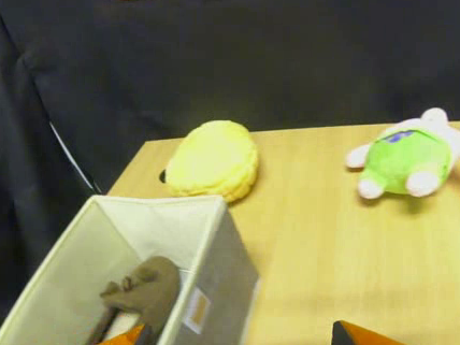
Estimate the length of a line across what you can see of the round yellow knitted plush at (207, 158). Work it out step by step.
Actual size ≈ 14.1 cm
Edge pixels: (172, 154), (259, 165)
Size in pixels = √((259 - 172)² + (165 - 154)²) = 88 px
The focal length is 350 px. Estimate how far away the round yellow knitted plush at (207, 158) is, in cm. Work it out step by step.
Depth = focal length × actual size / size in pixels = 350 × 14.1 / 88 = 56.1 cm
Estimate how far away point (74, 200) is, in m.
1.013
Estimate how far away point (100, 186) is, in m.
1.085
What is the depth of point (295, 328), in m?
0.386
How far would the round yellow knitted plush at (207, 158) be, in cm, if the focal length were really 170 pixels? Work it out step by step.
Depth = focal length × actual size / size in pixels = 170 × 14.1 / 88 = 27.2 cm
